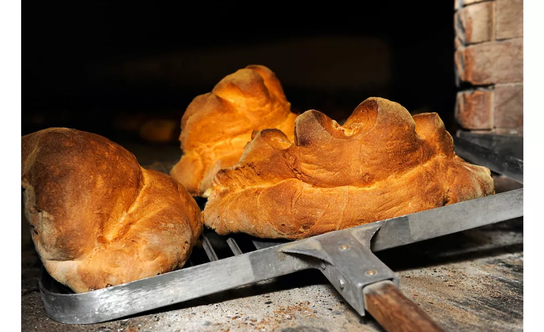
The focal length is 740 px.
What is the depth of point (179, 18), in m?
1.394
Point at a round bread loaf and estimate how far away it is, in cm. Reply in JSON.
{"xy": [102, 211], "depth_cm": 84.6}
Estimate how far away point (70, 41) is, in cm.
133.4
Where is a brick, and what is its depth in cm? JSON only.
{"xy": [491, 62], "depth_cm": 115.2}
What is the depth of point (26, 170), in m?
0.856
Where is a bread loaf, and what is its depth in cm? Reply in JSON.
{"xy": [342, 174], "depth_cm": 86.5}
